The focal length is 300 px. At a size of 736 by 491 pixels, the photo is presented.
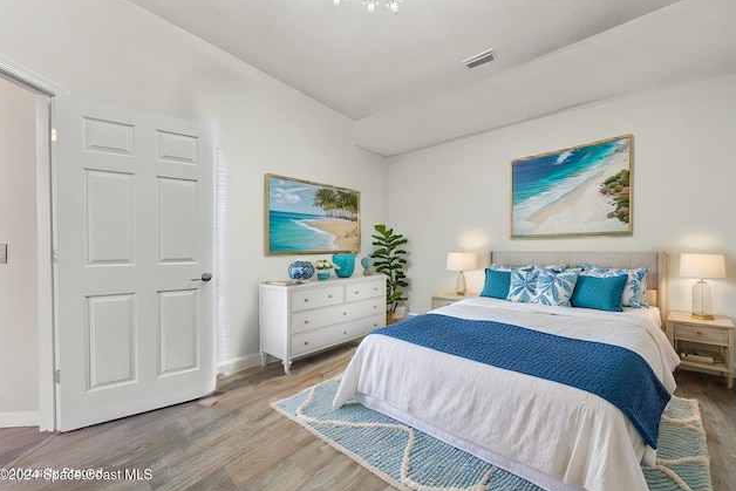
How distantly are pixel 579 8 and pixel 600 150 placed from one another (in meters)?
1.48

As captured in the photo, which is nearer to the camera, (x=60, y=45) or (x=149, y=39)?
(x=60, y=45)

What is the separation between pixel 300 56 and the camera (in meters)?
2.85

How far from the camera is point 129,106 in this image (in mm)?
2313

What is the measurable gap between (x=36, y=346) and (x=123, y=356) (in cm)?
51

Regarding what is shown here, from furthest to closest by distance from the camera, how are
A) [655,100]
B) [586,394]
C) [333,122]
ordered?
[333,122]
[655,100]
[586,394]

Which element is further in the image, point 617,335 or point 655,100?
point 655,100

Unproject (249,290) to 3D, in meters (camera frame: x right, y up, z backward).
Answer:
(-1.20, -0.45, -3.06)

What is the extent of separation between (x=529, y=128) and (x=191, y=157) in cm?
359

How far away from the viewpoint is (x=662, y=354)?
2.09 meters

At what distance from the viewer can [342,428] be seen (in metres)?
1.94

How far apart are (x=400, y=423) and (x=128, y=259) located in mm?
2159

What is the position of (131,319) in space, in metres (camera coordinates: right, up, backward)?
(-1.64, -0.51, -2.12)

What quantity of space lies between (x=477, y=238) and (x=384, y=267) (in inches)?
54.4

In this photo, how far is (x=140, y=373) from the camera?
83.5 inches

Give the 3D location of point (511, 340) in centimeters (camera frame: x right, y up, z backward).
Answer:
(90, -59, -187)

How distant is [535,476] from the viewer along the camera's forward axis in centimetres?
146

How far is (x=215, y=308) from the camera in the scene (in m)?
2.50

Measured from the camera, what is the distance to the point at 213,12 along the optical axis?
2.36 meters

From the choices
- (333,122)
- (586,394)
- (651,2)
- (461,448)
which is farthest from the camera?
(333,122)

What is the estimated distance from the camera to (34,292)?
200cm

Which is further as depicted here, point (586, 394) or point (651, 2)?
point (651, 2)

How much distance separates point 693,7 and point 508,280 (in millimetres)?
2383
